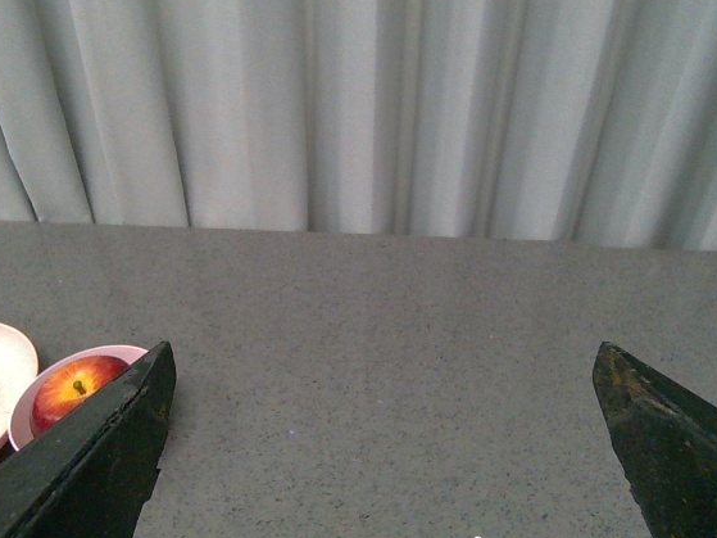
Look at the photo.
In the gripper frame, how far must I translate up or down so I'm aligned with the bowl @ (19, 433)?
Down by 261 mm
For a student exercise: find the displacement, in the gripper frame, from the fingertips to the apple.
Left by 212 mm / down by 232 mm / forward by 225 mm
Is the bowl @ (19, 433) on the gripper's right or left side?
Left
What's the camera depth reading for the bowl @ (19, 433)?
397 mm
